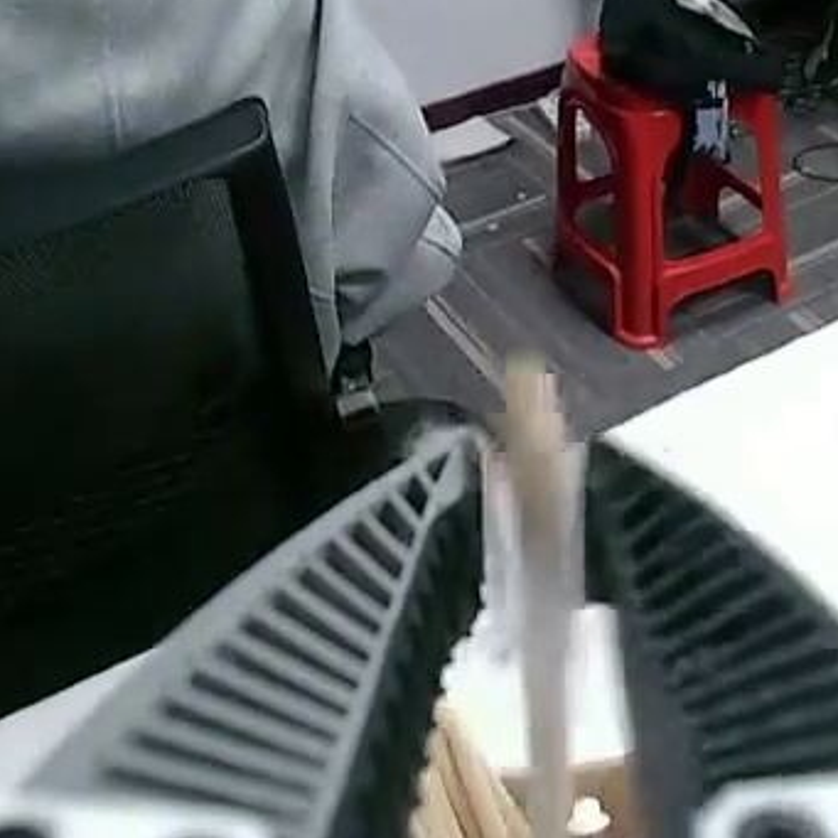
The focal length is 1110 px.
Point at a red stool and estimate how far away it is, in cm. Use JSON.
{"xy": [640, 126], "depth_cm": 154.5}
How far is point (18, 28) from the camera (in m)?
0.612
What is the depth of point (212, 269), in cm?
67.6
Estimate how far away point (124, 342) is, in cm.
67.1
